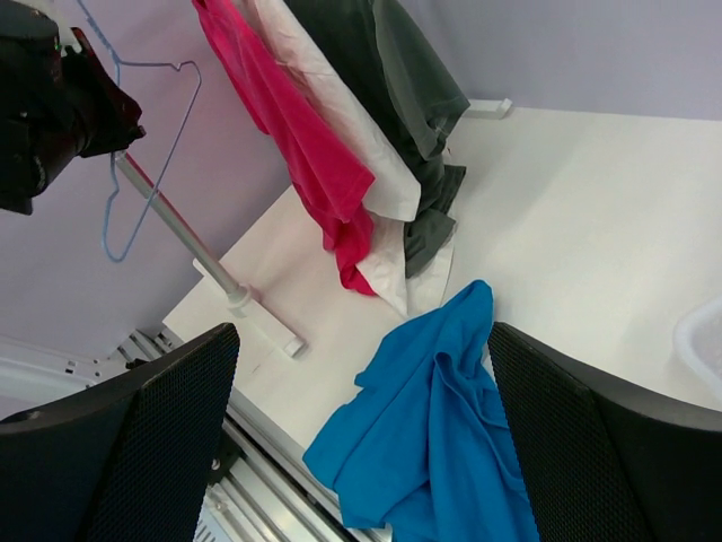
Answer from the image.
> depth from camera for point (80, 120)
around 13.8 in
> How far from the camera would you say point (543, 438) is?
around 4.1 in
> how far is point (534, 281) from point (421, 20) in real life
around 21.1 in
